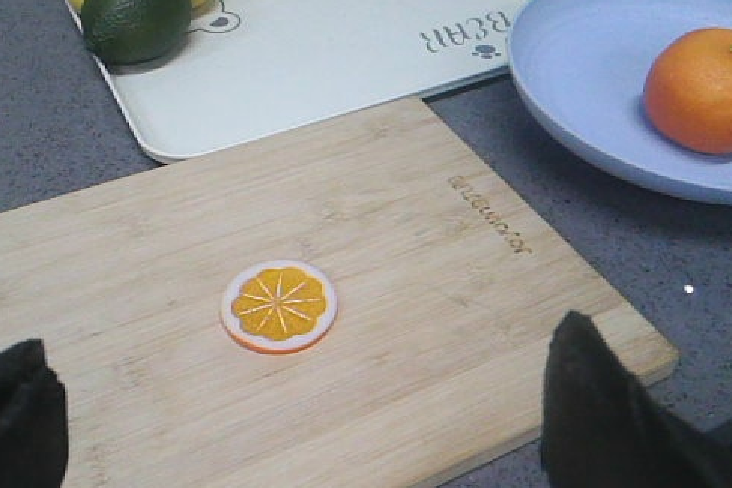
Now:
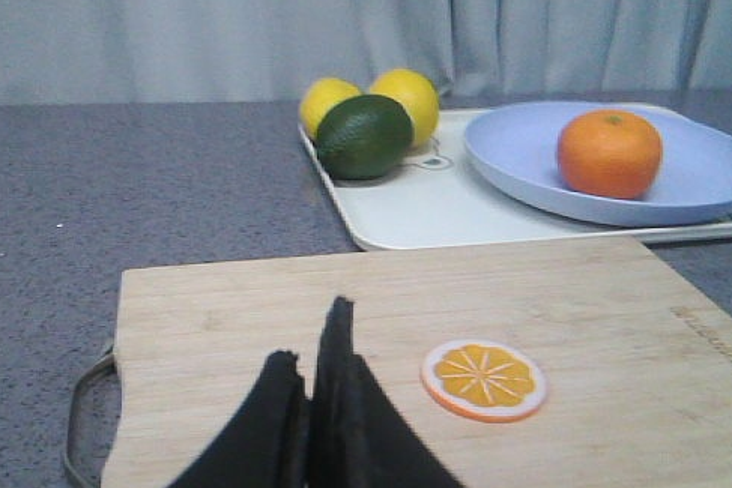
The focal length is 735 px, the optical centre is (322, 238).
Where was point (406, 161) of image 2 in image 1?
[192, 25]
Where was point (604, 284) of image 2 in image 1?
[390, 162]
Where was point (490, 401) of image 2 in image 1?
[286, 332]
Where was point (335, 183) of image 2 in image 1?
[115, 74]
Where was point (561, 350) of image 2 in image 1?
[350, 253]
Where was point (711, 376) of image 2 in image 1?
[481, 253]
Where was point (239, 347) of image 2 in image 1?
[31, 322]
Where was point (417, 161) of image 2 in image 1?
[203, 23]
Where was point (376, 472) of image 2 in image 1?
on the gripper
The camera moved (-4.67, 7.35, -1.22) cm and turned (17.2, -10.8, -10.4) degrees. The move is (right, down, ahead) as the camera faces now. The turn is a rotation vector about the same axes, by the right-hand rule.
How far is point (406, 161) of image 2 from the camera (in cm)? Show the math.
In image 1: (192, 25)
Lens distortion: small
With the camera's turn undone = (192, 25) rotated by (-17.2, 10.8, 10.4) degrees = (353, 245)
Shift in y = 245 - 161 = 84 px
Pixels from centre = 245 - 238 = 7 px
Depth = (focal length * move down - pixels from centre * move ahead) / shift = (735 * 7.35 - 7 * (-1.22)) / 84 = (5402.25 - (-8.54)) / 84 = 5410.79 / 84 = 64.4 cm
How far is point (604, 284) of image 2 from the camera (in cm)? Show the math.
In image 1: (390, 162)
Lens distortion: small
With the camera's turn undone = (390, 162) rotated by (-17.2, 10.8, 10.4) degrees = (529, 413)
Shift in y = 413 - 284 = 129 px
Pixels from centre = 413 - 238 = 175 px
Depth = (focal length * move down - pixels from centre * move ahead) / shift = (735 * 7.35 - 175 * (-1.22)) / 129 = (5402.25 - (-213.5)) / 129 = 5615.75 / 129 = 43.5 cm
